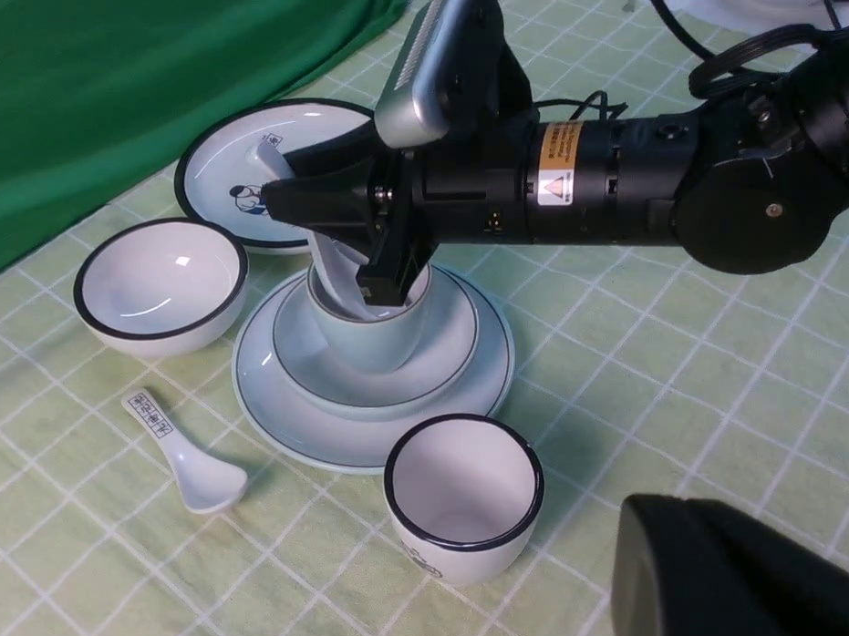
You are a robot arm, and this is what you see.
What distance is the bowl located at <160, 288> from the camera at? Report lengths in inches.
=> 22.5 inches
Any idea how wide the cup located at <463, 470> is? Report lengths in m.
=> 0.077 meters
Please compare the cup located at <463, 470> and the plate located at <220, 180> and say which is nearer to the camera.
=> the cup
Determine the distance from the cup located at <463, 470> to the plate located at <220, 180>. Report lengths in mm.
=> 352 millimeters
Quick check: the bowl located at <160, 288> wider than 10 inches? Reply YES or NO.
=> NO
